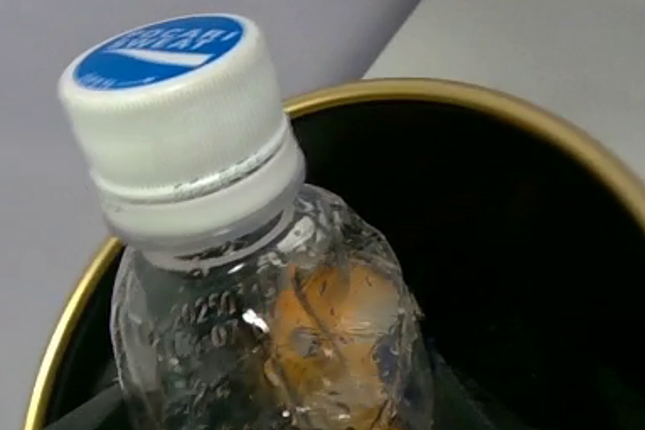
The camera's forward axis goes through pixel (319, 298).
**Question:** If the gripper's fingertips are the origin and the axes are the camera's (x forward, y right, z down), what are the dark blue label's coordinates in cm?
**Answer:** (-5.4, -1.7, -5.5)

